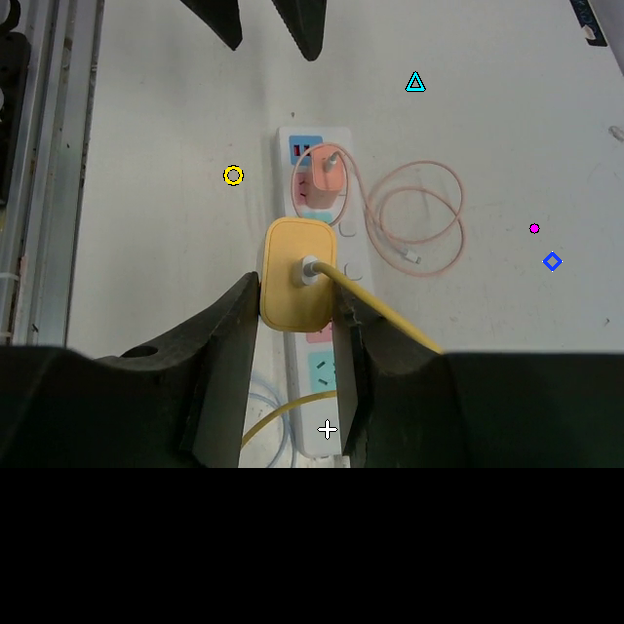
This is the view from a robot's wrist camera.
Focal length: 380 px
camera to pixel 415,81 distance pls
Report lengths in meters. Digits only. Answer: 0.476
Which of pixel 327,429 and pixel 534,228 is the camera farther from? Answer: pixel 534,228
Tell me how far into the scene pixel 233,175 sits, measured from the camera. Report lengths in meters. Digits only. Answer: 0.390
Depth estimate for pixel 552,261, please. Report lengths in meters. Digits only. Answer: 0.420
